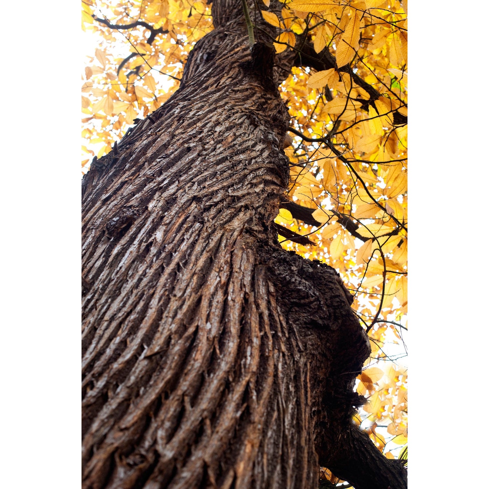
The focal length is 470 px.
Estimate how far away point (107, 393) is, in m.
0.86
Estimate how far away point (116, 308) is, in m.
0.96
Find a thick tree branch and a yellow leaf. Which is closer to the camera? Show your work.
Thick tree branch: pixel (312, 222), depth ≈ 216.5 cm
Yellow leaf: pixel (349, 41), depth ≈ 124.7 cm
Comparison: 124.7 < 216.5
Answer: yellow leaf
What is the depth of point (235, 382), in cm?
89.7
